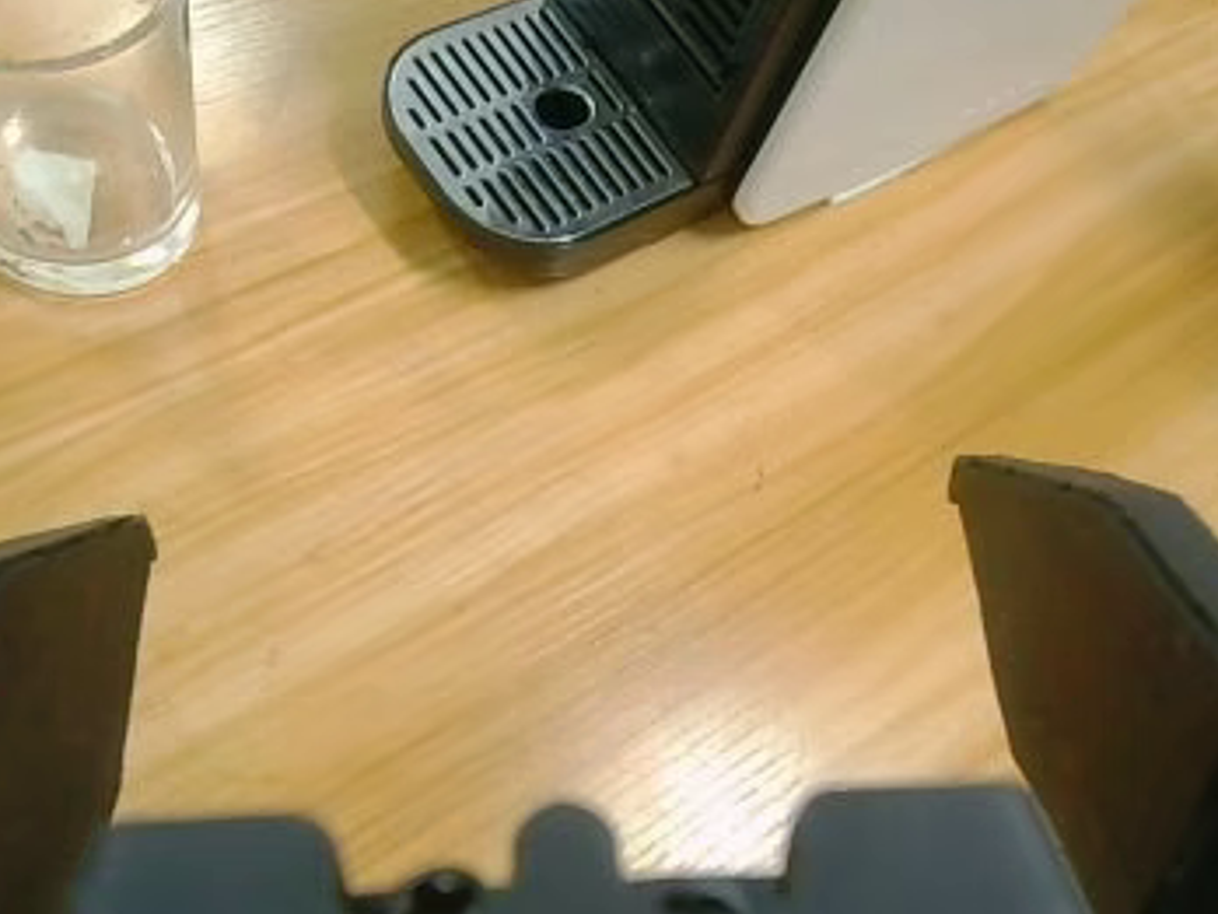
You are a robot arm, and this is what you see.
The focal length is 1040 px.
(1) Jaw opening for the drip tray? In centimetres, please. Format: JSON
Solution: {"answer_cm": 8.7}
(2) camera to the drip tray distance pls
In centimetres, please. Format: JSON
Solution: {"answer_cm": 31.2}
